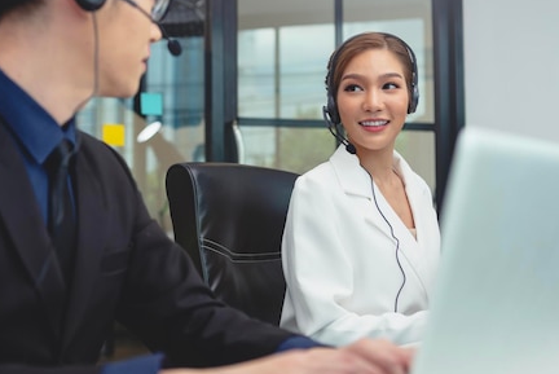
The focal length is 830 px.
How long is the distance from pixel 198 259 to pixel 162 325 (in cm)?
46

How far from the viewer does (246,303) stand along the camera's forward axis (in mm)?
1681

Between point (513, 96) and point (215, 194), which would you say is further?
point (513, 96)

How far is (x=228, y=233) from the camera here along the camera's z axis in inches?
66.1

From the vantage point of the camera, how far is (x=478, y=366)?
28.2 inches

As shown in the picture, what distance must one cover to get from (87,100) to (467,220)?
622 millimetres

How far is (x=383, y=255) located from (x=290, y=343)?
0.68 m

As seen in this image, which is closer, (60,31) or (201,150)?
(60,31)

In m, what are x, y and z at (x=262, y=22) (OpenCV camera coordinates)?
(-0.07, -0.71, 3.56)

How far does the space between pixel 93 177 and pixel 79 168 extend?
30mm

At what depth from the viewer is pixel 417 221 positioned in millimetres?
1822

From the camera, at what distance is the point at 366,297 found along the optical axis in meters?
1.63

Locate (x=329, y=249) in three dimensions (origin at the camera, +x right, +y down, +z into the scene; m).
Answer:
(0.09, 0.12, 1.60)

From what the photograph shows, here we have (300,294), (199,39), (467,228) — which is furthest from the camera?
(199,39)

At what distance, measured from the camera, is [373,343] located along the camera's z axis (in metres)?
0.85

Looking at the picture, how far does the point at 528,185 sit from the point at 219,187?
1.06 m

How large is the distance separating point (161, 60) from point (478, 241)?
3.13m

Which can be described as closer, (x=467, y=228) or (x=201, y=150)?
(x=467, y=228)

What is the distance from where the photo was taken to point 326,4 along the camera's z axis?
3663mm

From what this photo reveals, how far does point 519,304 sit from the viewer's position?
0.75 m

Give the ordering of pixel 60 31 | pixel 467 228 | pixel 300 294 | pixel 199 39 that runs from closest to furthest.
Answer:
pixel 467 228 < pixel 60 31 < pixel 300 294 < pixel 199 39

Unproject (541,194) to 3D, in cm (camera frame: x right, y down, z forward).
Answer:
(22, 1, 70)

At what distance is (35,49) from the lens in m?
1.02
